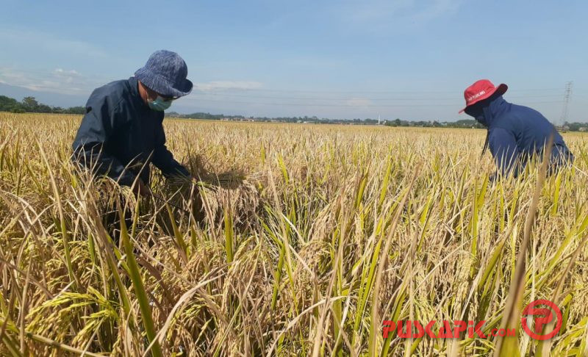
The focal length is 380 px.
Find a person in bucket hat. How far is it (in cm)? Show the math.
Position in the image: (132, 123)
Endpoints: (103, 175), (172, 53)
Size in the image = sqrt((172 - 103)^2 + (175 - 53)^2) = 140 px
Physical size ≈ 65.5 cm
Distance from the camera = focal length * physical size / size in the image = 380 * 65.5 / 140 = 177.8 cm
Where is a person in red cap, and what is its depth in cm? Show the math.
Position in the image: (512, 129)
Endpoints: (465, 89), (558, 166)
Size in the image = sqrt((558 - 465)^2 + (166 - 89)^2) = 121 px
Physical size ≈ 79.0 cm
Distance from the camera = focal length * physical size / size in the image = 380 * 79.0 / 121 = 248.1 cm
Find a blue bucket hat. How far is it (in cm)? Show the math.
Position in the image: (165, 74)
Endpoints: (145, 64), (191, 88)
Size in the image = sqrt((191 - 145)^2 + (88 - 64)^2) = 52 px
Physical size ≈ 24.3 cm
Distance from the camera = focal length * physical size / size in the image = 380 * 24.3 / 52 = 177.6 cm
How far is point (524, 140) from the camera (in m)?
2.535
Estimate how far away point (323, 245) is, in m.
1.238
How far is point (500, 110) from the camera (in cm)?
263.1
